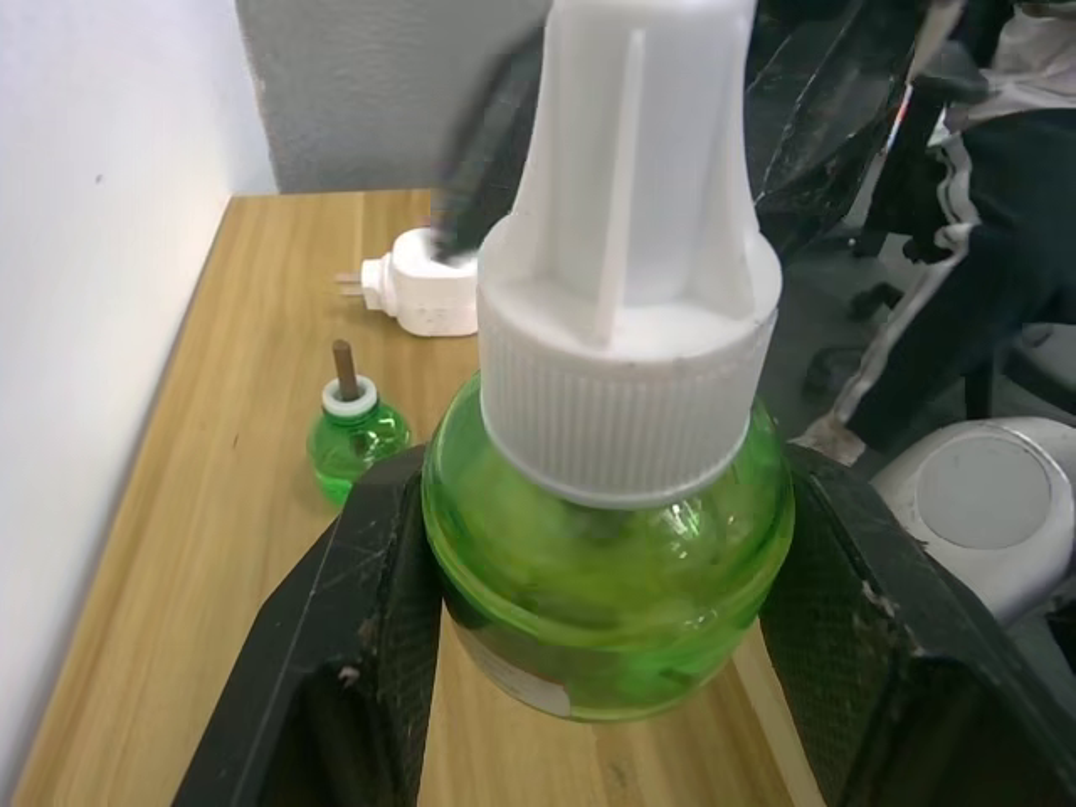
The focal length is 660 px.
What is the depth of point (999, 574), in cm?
29.6
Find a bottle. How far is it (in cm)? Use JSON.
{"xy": [360, 429], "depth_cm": 25.3}
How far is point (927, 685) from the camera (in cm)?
5.7
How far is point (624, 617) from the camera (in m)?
0.064
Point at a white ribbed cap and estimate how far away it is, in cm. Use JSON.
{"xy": [629, 276], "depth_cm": 5.5}
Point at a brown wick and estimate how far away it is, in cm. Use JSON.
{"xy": [342, 352], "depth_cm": 24.1}
